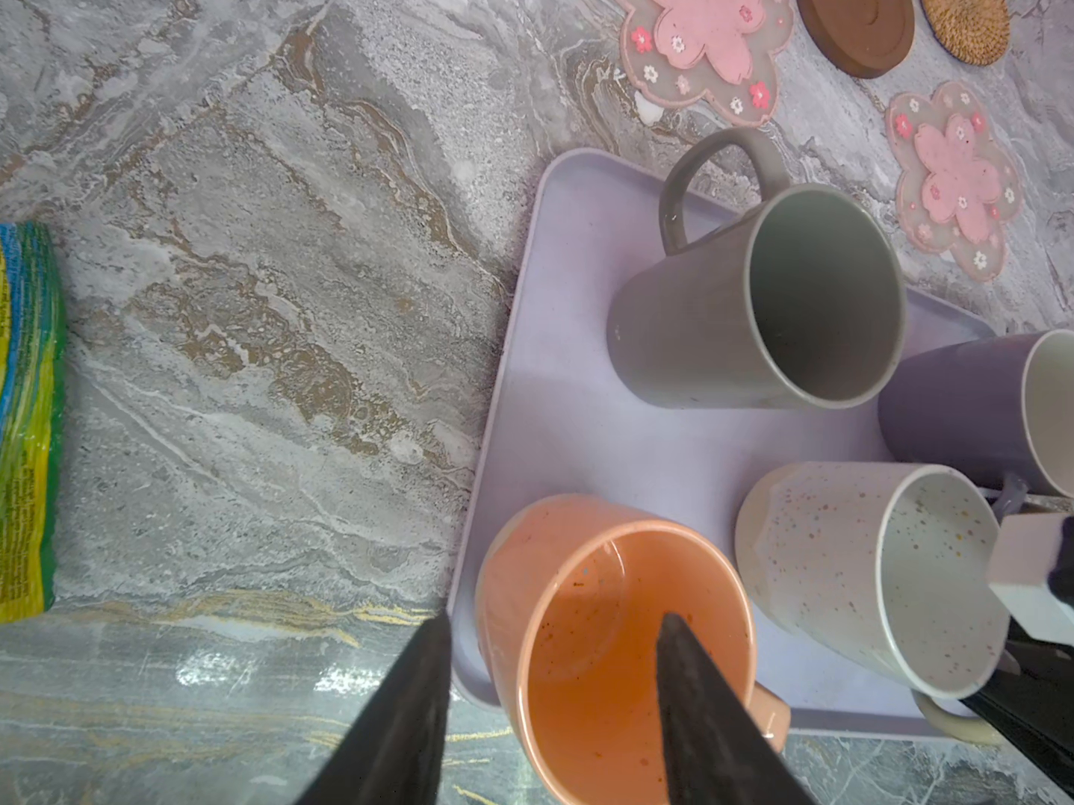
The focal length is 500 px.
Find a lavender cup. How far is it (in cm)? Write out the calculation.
Location: (992, 412)
Edges: (999, 337), (999, 488)
Size in pixels = 488 − 337 = 151 px
True size ≈ 8.1 cm
Distance = focal length × true size / size in pixels = 500 × 8.1 / 151 = 26.8 cm
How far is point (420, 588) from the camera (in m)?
0.237
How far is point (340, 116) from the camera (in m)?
0.250
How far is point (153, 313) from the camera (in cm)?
21.4
